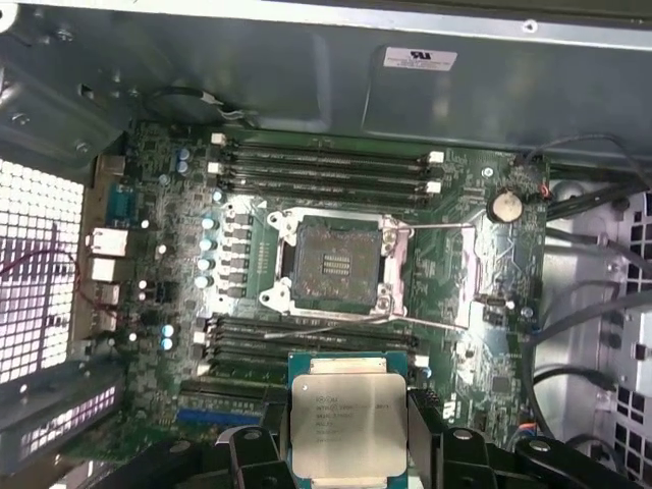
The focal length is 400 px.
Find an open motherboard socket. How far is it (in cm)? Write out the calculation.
Position in the image: (336, 265)
Opposite edges: (276, 259), (400, 271)
Size in the image = sqrt((400 - 276)**2 + (271 - 259)**2) = 125 px
Actual size ~ 8.6 cm
Distance from the camera = focal length * actual size / size in the image = 400 * 8.6 / 125 = 27.5 cm
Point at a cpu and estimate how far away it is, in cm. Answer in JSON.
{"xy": [346, 418], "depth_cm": 14.3}
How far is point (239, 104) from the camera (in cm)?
25.4
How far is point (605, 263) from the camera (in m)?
0.290
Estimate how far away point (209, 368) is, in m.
0.269
